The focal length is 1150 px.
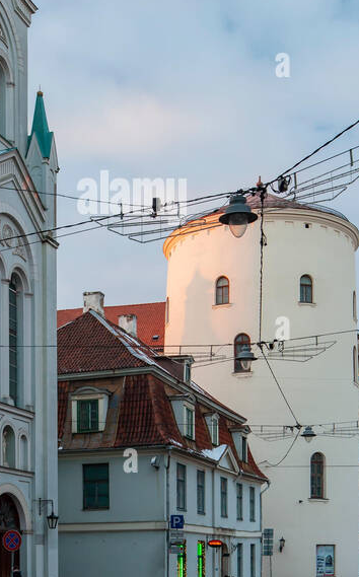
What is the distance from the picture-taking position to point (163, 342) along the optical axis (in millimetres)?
68688

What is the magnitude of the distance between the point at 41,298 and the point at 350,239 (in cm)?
2745

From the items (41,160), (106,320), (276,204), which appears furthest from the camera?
(276,204)

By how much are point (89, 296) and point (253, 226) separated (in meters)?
10.8

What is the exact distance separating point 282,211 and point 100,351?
18.2m

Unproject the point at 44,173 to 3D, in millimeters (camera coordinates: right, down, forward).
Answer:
(-4354, -3686, 36707)

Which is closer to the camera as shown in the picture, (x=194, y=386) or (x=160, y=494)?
(x=160, y=494)

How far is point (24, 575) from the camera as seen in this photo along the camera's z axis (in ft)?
109

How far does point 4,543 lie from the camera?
2675 cm

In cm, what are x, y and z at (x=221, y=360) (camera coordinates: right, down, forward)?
(208, 357, 5753)

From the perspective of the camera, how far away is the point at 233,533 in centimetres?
4818

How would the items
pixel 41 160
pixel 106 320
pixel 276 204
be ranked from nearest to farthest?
1. pixel 41 160
2. pixel 106 320
3. pixel 276 204

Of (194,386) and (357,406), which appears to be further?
(357,406)

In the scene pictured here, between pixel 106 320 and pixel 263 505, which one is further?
pixel 263 505

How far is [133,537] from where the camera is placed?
3821 cm

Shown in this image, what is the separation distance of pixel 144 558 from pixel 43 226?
11.4 meters

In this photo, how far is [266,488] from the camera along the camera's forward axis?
56.6 meters

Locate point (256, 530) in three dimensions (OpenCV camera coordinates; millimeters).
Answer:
(3479, 11061, 53207)

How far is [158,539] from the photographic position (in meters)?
37.8

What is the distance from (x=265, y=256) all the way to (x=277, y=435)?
8800 millimetres

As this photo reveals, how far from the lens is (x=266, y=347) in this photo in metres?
56.5

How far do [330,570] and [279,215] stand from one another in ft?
57.1

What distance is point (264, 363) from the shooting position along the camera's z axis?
56806 millimetres
